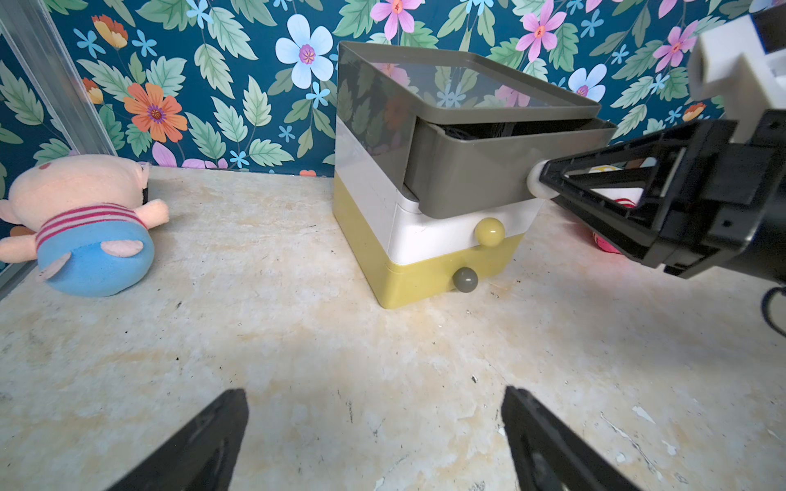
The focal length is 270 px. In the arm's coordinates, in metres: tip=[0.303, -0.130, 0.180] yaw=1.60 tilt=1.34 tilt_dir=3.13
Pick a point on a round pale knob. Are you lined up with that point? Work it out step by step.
Round pale knob: at (489, 229)
Spot straight below the gripper: below the image
Gap right in the image ≈ 0.126 m
Gap up in the image ≈ 0.189 m
Image right, in the arm's axes = (cos(yaw), sin(yaw)) = (cos(1.60), sin(1.60)) = (-0.029, 1.000)
Image up, in the arm's axes = (-sin(yaw), cos(yaw)) = (-1.000, -0.029)
Move = gap right * image right + gap up * image up = 0.126 * (-0.029, 1.000) + 0.189 * (-1.000, -0.029) = (-0.193, 0.121) m
Target = tip + move = (0.303, -0.130) + (-0.193, 0.121) = (0.110, -0.009) m
Length of the move = sqrt((-0.193)^2 + 0.121^2) = 0.228 m
Lined up (within 0.02 m)? 0.228 >= 0.02, so no
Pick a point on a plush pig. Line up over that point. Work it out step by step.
Plush pig: at (75, 198)
Spot straight below the gripper: below the image
Gap right in the image ≈ -0.297 m
Gap up in the image ≈ 0.203 m
Image right, in the arm's axes = (cos(yaw), sin(yaw)) = (cos(1.60), sin(1.60)) = (-0.029, 1.000)
Image up, in the arm's axes = (-sin(yaw), cos(yaw)) = (-1.000, -0.029)
Move = gap right * image right + gap up * image up = -0.297 * (-0.029, 1.000) + 0.203 * (-1.000, -0.029) = (-0.194, -0.303) m
Target = tip + move = (0.303, -0.130) + (-0.194, -0.303) = (0.109, -0.433) m
Length of the move = sqrt((-0.194)^2 + (-0.303)^2) = 0.360 m
Lined up to begin with (within 0.02 m)? 0.360 >= 0.02, so no
